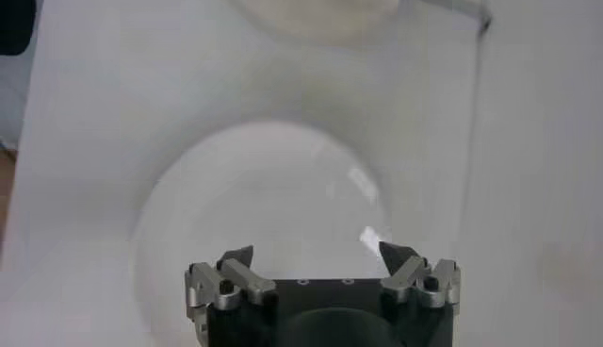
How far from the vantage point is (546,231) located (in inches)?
15.59

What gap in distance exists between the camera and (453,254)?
19.72 inches

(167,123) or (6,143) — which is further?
(6,143)

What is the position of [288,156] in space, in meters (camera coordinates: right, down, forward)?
(-0.019, -0.028, 0.396)

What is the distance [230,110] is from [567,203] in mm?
430

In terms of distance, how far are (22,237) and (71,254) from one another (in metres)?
0.044

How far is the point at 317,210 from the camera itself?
41.0cm

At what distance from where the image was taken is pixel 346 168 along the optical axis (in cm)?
42.5

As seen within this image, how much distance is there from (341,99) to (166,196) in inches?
10.12

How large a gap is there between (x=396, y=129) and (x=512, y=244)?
0.752 feet

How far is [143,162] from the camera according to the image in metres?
0.339

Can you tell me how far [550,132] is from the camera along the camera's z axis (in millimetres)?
410

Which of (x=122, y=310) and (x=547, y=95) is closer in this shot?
(x=122, y=310)

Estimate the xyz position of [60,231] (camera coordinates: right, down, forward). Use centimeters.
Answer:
(-24.6, 5.3, 31.1)

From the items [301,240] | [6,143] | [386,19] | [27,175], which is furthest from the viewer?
[6,143]

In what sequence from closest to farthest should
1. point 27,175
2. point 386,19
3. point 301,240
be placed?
1. point 27,175
2. point 301,240
3. point 386,19

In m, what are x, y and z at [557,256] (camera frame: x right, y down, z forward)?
(0.314, 0.095, 0.381)

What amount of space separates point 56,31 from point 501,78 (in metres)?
0.594

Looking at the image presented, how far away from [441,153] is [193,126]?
14.70 inches

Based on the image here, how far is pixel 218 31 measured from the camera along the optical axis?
0.371 meters

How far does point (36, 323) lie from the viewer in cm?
30.2

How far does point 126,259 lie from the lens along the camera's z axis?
33.1 cm

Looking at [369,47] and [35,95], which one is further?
[369,47]
